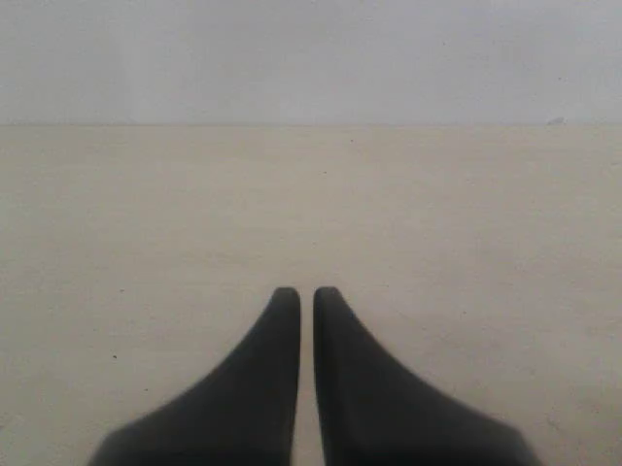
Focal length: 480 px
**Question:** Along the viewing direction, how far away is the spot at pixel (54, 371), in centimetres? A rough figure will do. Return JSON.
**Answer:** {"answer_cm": 33}

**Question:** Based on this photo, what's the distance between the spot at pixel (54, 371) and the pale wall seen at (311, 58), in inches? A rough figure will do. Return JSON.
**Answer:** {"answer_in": 19}

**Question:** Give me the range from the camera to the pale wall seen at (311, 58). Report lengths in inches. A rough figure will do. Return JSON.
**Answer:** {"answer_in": 25}

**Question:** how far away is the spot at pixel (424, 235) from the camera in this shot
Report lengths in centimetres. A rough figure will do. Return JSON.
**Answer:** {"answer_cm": 45}

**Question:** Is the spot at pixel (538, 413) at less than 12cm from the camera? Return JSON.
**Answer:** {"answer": false}

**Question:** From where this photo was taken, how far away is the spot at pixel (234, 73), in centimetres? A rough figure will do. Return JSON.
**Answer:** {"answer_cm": 65}

